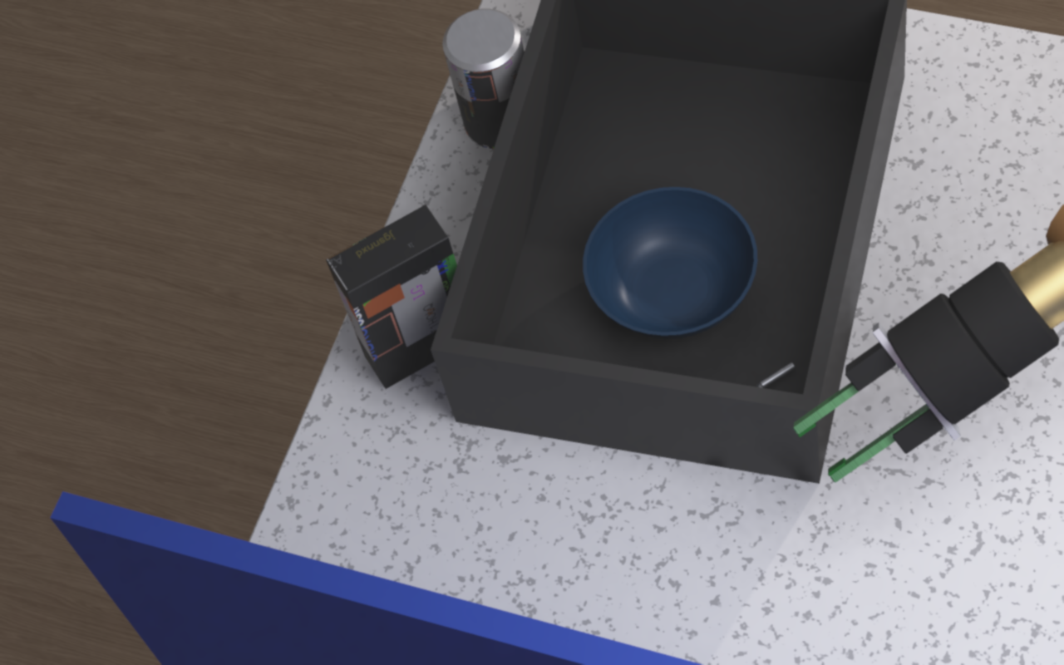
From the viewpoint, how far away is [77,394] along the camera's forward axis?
9.029 ft

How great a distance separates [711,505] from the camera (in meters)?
1.681

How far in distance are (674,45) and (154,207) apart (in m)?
1.190

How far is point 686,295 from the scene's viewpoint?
1.772 m

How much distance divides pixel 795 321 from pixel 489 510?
0.296m

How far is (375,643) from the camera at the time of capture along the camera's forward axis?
1.412 m

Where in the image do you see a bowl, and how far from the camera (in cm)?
(670, 262), 179.0 cm

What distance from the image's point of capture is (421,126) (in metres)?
2.895

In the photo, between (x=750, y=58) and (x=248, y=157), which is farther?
(x=248, y=157)

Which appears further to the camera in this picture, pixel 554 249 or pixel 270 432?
pixel 270 432

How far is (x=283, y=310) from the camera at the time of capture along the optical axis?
277.5cm

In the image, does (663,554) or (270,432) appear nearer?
(663,554)

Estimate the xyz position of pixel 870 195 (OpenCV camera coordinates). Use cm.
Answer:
(27.3, -11.0, 172.5)

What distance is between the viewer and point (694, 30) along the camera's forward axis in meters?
1.858

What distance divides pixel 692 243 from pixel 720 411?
0.732 feet

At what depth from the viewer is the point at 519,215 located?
5.895 ft

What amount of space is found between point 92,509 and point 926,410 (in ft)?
1.901

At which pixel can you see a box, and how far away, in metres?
(396, 292), 1.673 metres

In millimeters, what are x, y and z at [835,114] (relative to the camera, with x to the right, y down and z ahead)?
(263, -189, 1849)
